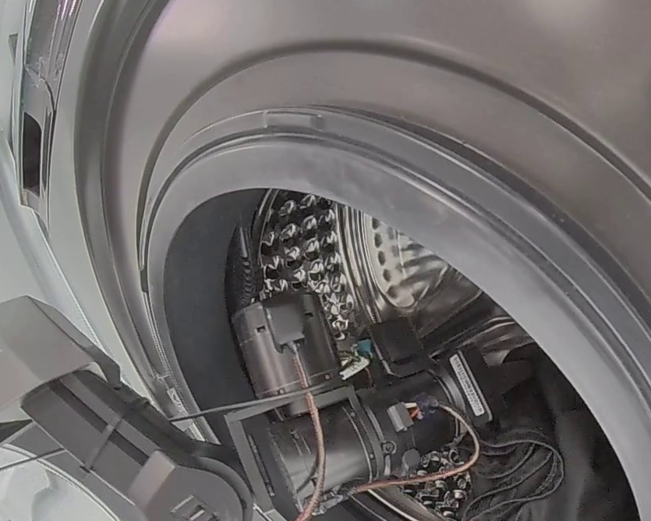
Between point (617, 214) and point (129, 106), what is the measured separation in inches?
7.52

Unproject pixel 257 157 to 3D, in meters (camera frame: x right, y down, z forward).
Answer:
(-0.020, -0.030, 0.125)

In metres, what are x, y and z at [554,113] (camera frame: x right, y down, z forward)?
(0.041, -0.030, 0.069)

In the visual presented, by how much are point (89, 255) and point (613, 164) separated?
1.025 ft

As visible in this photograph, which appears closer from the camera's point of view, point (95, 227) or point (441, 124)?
point (441, 124)

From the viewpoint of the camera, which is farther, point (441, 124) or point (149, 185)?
point (149, 185)

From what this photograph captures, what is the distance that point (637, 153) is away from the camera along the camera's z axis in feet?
0.195

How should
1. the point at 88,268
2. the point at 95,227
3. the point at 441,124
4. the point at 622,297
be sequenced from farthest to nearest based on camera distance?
1. the point at 88,268
2. the point at 95,227
3. the point at 441,124
4. the point at 622,297

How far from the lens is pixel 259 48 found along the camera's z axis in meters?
0.118

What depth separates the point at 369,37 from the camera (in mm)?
92

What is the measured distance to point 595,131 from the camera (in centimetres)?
6.4

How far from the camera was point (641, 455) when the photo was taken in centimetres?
6.7

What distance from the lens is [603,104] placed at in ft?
0.202

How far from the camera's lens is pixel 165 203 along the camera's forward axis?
178mm

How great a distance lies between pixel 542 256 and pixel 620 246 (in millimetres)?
16

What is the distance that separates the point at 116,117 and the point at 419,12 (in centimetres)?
16.2

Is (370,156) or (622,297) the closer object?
(622,297)

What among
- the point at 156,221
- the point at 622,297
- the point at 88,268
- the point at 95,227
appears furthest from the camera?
the point at 88,268

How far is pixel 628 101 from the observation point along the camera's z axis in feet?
0.190

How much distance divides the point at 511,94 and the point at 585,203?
0.026 m

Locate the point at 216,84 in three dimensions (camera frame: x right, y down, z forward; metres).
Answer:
(-0.037, -0.058, 0.137)

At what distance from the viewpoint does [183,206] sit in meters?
0.167
